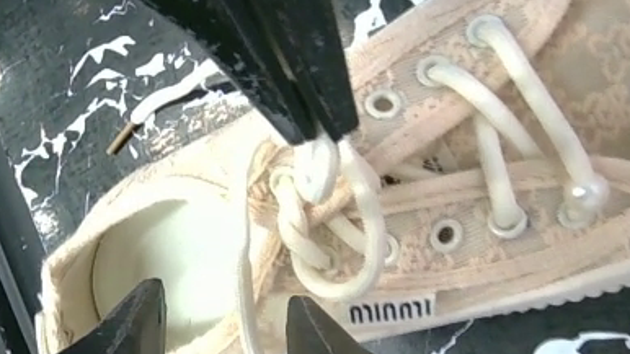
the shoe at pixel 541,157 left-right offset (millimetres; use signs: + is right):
+77
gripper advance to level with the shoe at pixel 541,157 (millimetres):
29
